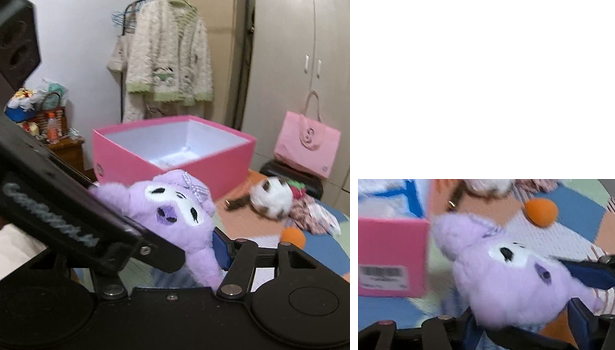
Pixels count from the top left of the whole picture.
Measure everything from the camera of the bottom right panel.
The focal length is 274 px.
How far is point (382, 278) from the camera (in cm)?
22.7
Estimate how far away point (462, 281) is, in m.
0.137
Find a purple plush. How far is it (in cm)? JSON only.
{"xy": [511, 279], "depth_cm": 13.5}
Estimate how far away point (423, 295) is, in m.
0.264
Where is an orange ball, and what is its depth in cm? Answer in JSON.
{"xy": [542, 213], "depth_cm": 38.9}
